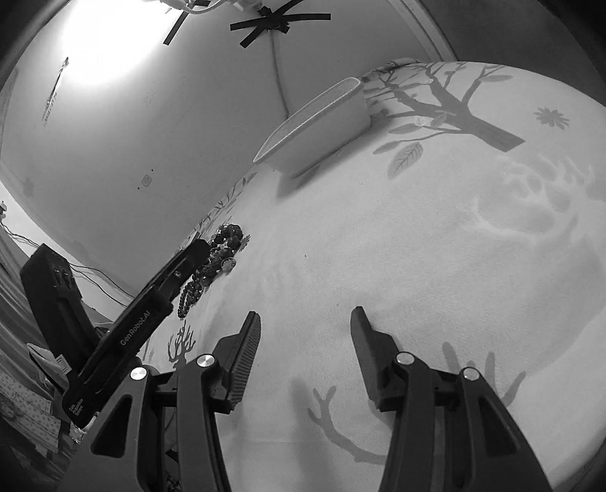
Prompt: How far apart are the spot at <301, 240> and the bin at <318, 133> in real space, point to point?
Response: 5.2 inches

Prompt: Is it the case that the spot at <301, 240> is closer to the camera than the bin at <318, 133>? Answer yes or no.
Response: yes

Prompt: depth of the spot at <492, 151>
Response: 4.2 inches

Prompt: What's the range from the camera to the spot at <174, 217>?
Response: 23.4 inches

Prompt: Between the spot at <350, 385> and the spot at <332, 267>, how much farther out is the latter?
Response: 2.1 inches

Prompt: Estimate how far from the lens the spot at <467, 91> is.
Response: 5.9 inches

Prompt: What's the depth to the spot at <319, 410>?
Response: 4.1 inches

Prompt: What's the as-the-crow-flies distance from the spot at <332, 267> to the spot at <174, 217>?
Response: 23.8 inches

